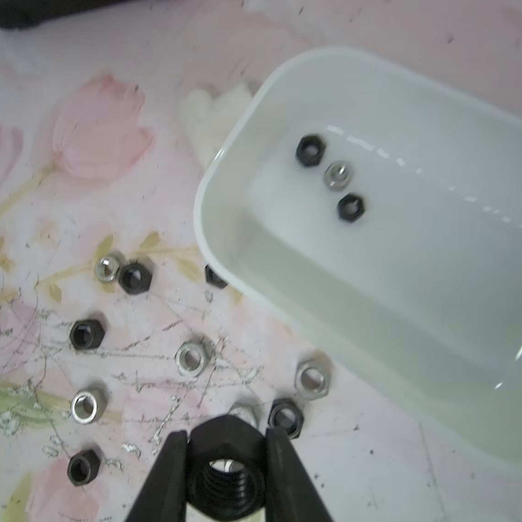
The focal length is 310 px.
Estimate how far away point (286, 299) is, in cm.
24.5
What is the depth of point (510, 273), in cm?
21.9
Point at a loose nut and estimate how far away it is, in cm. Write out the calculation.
Pixel: (190, 359)
Edges: (174, 358), (209, 358)
Apparent size = 209 - 174 = 35 px
Real size: about 2.8 cm
Depth = focal length * real size / apparent size = 310 * 2.8 / 35 = 24.8 cm
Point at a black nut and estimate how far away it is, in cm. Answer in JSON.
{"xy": [227, 482], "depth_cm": 9.2}
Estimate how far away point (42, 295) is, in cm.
28.6
